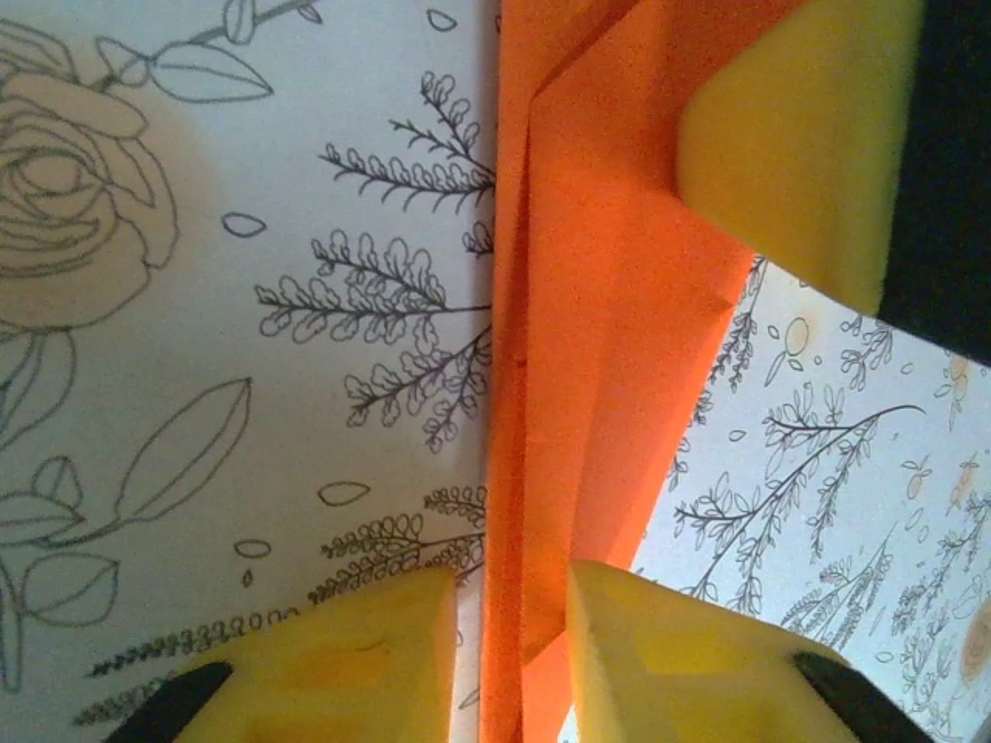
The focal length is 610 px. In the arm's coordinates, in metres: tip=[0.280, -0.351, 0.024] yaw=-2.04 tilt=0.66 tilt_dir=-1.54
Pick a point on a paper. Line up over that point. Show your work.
Paper: pixel (245, 208)
Spot straight below the gripper: (492, 578)
Offset right in the picture ≈ -0.035 m
Offset up in the picture ≈ 0.057 m
Picture right, in the arm's axes = (cos(yaw), sin(yaw)) = (cos(-2.04), sin(-2.04)) = (-0.452, -0.892)
Picture up, in the arm's axes = (-sin(yaw), cos(yaw)) = (0.892, -0.452)
Move = offset right · picture right + offset up · picture up = -0.035 · (-0.452, -0.892) + 0.057 · (0.892, -0.452) = (0.067, 0.005) m
New position = tip + move = (0.280, -0.351) + (0.067, 0.005) = (0.347, -0.346) m
Distance to move = √(0.067² + 0.005²) = 0.067 m
Lined up before the move (within 0.02 m)? 0.067 ≥ 0.02, so no
